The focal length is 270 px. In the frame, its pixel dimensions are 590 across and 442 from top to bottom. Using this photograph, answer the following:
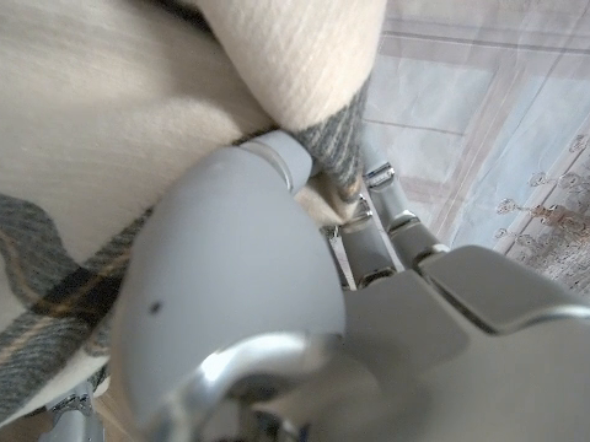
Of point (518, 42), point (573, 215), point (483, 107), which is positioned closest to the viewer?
point (518, 42)

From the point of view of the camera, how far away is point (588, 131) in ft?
1.105

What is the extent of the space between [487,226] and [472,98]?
0.211 meters

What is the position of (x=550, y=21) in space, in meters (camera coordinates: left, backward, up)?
(-0.269, -0.285, 0.193)

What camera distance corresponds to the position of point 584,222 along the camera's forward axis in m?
0.395

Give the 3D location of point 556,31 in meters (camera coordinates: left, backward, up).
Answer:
(-0.279, -0.288, 0.186)

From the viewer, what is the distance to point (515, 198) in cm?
41.1

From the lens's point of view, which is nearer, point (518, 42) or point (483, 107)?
point (518, 42)

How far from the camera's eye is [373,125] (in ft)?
1.326

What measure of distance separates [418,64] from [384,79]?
0.043m

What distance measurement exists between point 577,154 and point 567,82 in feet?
0.322

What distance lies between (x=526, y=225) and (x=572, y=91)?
0.196 meters

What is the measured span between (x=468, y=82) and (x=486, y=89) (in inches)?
0.88

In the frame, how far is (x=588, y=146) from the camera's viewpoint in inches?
13.66

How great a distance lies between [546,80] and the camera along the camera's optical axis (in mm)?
315

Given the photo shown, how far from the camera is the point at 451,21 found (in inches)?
12.13

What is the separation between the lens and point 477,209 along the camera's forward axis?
1.438 feet

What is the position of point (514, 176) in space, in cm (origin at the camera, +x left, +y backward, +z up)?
(-32.1, -39.2, 6.0)

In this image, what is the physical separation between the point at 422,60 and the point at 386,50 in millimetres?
45

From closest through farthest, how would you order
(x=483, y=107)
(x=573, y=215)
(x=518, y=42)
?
(x=518, y=42), (x=483, y=107), (x=573, y=215)

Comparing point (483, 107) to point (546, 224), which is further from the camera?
point (546, 224)

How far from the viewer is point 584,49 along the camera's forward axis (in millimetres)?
291
